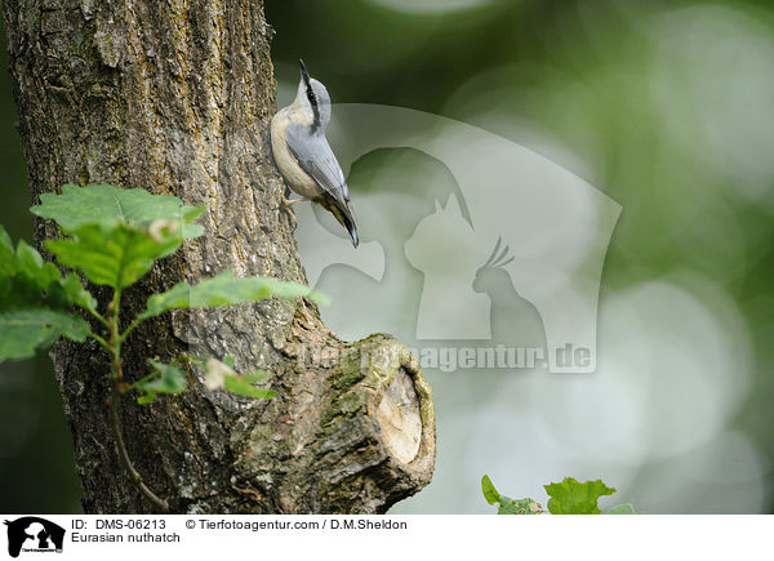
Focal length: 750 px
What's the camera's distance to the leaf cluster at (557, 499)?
533 millimeters

